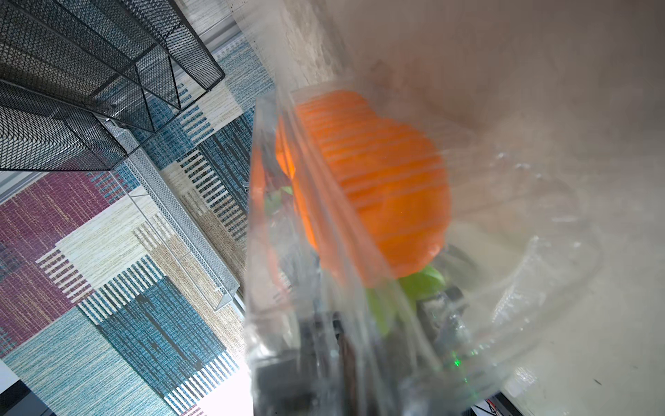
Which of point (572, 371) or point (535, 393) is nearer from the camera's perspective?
point (572, 371)

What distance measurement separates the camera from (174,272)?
62.0 centimetres

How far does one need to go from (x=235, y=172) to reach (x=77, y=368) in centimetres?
63.4

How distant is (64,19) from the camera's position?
0.338 m

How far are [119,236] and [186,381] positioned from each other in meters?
0.415

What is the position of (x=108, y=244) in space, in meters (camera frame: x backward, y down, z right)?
(-0.592, 0.092, -0.561)

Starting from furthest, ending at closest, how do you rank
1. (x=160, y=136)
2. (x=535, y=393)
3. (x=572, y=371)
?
(x=160, y=136), (x=535, y=393), (x=572, y=371)

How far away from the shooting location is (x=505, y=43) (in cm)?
6.4

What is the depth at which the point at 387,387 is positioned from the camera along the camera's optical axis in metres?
0.064

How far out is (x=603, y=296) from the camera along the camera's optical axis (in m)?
0.084

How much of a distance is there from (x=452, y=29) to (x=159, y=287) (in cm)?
77.6

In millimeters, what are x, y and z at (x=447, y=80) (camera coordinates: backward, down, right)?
(-90, -45, 46)

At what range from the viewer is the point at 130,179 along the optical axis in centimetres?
58.3

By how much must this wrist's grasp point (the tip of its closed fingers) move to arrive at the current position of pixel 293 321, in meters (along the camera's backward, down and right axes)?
(-0.049, 0.016, -0.022)

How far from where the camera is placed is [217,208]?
2.044 feet

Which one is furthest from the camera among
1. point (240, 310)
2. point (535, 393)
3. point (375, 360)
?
point (240, 310)

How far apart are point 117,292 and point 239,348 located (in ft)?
1.138

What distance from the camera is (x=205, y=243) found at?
597 millimetres

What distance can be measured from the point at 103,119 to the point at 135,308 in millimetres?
444

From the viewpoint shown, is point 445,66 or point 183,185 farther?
point 183,185

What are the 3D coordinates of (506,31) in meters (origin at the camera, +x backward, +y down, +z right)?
(-0.062, -0.044, 0.048)

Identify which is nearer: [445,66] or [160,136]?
[445,66]

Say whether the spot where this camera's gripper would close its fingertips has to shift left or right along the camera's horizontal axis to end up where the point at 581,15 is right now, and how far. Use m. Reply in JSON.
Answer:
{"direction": "right", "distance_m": 0.052}

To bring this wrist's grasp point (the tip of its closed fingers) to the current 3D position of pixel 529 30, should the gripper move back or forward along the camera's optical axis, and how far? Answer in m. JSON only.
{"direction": "back", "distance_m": 0.037}

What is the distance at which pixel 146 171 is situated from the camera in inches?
21.96

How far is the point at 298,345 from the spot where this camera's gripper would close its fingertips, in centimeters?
3.3

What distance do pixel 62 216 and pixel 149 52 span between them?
440 mm
